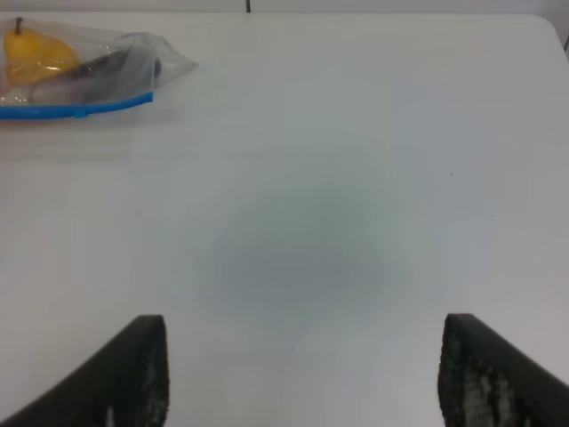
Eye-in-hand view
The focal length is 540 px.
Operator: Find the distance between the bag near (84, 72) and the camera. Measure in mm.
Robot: Estimated at 557 mm.
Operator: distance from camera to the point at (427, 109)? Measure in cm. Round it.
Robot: That's 55 cm.
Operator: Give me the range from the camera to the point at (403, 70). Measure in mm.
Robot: Maybe 596 mm.
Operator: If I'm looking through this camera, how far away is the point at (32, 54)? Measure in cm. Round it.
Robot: 53 cm from the camera.
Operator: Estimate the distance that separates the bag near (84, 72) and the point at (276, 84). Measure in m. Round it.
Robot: My estimate is 0.20 m.
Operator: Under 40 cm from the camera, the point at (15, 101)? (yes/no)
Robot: No
